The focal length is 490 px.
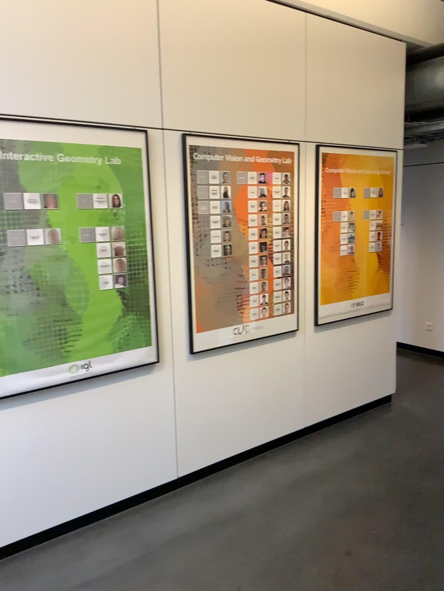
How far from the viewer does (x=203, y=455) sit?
317 centimetres

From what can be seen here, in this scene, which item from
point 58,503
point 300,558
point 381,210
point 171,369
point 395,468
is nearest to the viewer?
point 300,558

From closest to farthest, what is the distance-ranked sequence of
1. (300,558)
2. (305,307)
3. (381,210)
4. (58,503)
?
(300,558), (58,503), (305,307), (381,210)

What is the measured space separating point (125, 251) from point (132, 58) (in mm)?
1009

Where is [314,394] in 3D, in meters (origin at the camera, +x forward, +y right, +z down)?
(3.75, 0.71, 0.81)

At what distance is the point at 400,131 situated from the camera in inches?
158

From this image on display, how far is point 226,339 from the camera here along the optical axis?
3.15 m

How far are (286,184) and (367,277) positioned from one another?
1149 mm

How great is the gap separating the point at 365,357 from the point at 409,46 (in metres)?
2.64

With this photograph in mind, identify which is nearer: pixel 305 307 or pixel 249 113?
pixel 249 113

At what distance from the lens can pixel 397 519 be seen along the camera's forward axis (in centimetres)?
268

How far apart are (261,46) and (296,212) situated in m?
1.08

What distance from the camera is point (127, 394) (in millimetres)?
2777

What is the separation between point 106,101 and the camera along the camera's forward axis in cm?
250

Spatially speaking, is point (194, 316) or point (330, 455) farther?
point (330, 455)

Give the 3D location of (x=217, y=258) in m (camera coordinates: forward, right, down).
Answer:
(3.02, -0.02, -0.19)

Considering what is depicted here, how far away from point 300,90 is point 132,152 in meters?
1.37

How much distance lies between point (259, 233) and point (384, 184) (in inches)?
52.6

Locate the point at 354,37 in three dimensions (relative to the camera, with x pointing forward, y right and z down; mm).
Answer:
(3557, 958, -1822)

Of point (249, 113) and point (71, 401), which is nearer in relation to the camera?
point (71, 401)

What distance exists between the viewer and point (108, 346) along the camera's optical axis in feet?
8.69

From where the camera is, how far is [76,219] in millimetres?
2461

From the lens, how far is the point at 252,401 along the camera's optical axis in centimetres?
337
